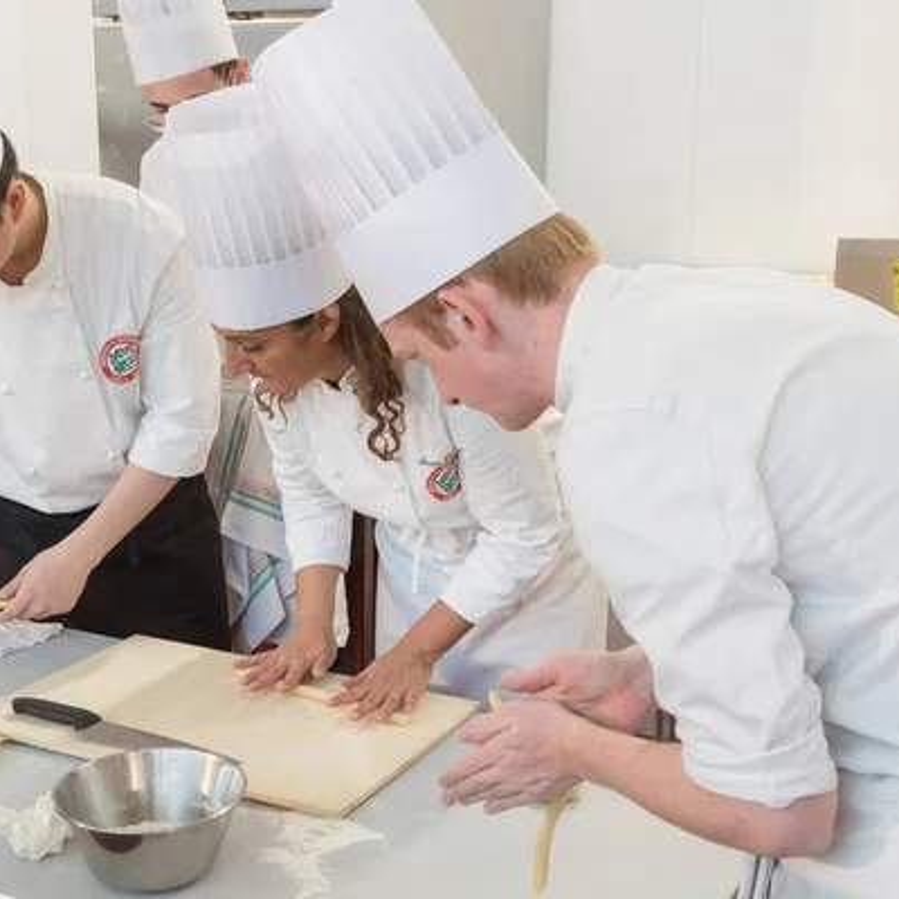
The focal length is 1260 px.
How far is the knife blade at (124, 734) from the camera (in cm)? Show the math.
Edge pixels: (26, 696), (237, 764)
Real size ≈ 23.4 cm
Size in pixels = √((237 - 26)² + (764 - 696)²) = 222 px
Distance = focal length × real size / size in pixels = 1260 × 23.4 / 222 = 132.8 cm
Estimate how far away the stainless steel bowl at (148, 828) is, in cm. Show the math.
Edge pixels: (51, 791), (245, 791)
Real size ≈ 17.5 cm
Size in pixels = 245 - 51 = 194 px
Distance = focal length × real size / size in pixels = 1260 × 17.5 / 194 = 113.7 cm
